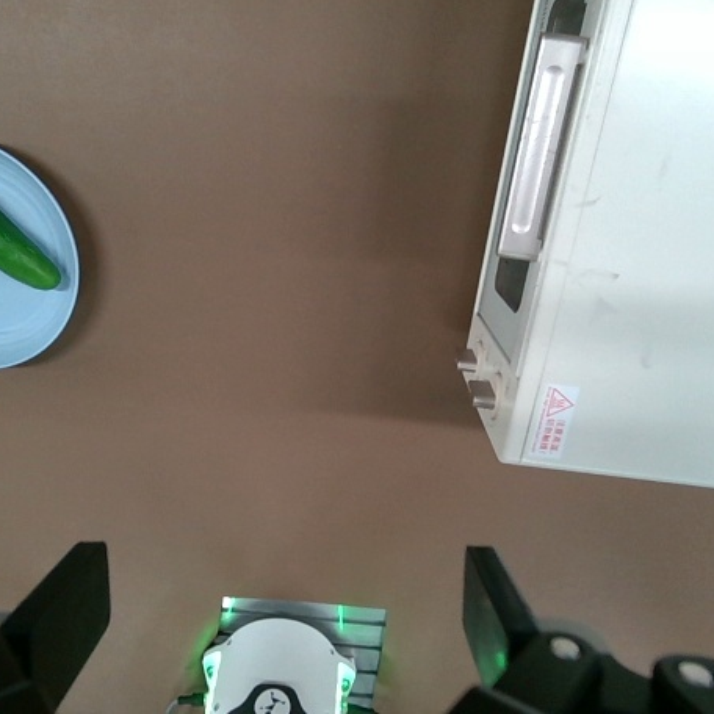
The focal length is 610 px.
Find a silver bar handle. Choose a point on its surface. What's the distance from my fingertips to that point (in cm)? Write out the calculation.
Where the fingertips would meet: at (298, 546), depth ≈ 15.5 cm
Silver bar handle: at (559, 52), depth ≈ 34.9 cm
Ahead = object depth - fingertip depth = 34.9 - 15.5 = 19.4 cm
Right of the fingertips ≈ 14.0 cm
Down from the fingertips ≈ -22.1 cm
Straight-line distance = √(ahead² + right² + down²) = √(19.4² + 14.0² + (-22.1)²) = 32.6 cm
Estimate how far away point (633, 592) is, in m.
0.708
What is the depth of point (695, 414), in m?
0.404
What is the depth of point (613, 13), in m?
0.328
